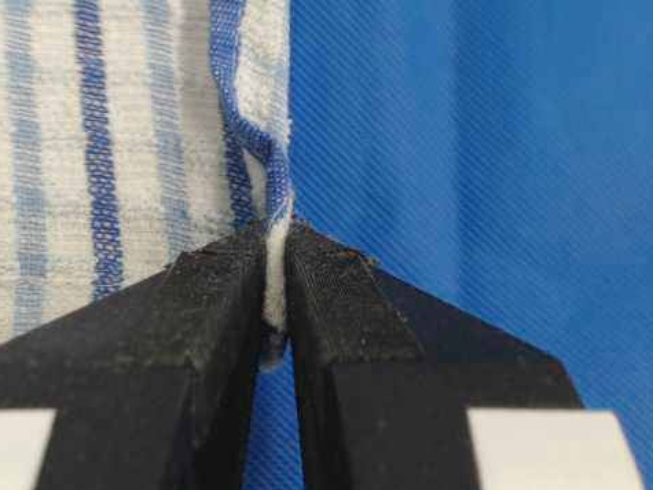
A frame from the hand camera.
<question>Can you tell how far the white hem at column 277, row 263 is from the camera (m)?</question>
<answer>0.138 m</answer>
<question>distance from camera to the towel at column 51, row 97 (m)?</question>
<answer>0.157 m</answer>
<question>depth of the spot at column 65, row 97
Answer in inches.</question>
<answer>6.2 in</answer>
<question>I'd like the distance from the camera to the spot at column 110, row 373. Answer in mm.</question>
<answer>79 mm</answer>
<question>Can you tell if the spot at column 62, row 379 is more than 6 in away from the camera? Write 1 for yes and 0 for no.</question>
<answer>0</answer>
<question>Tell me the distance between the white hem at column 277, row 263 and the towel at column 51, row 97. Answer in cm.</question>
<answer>5.6 cm</answer>
